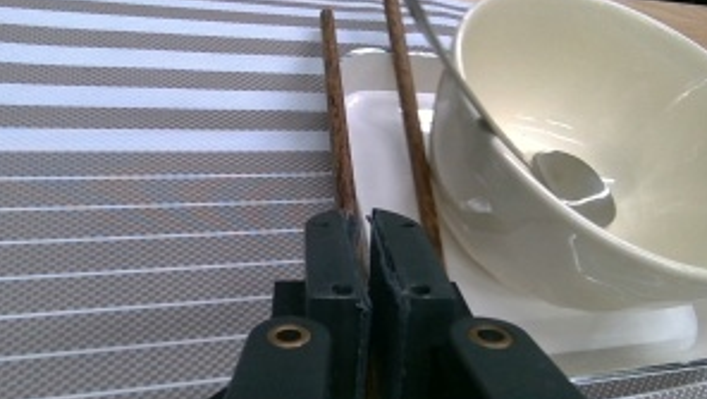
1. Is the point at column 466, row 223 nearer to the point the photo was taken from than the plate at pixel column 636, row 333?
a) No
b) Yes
b) Yes
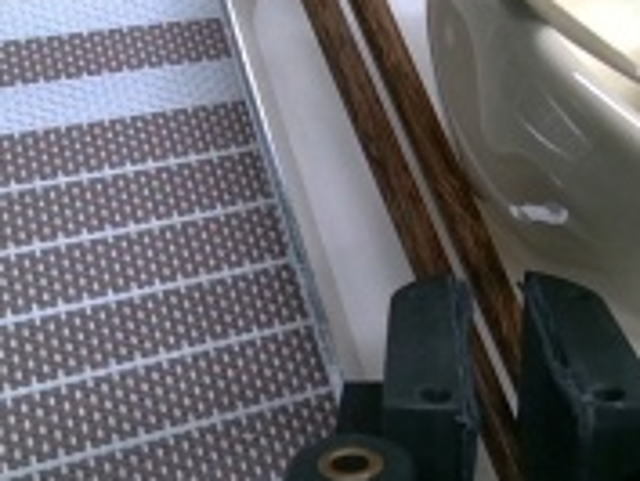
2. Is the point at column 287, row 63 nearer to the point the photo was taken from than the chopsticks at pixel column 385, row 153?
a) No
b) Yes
a) No
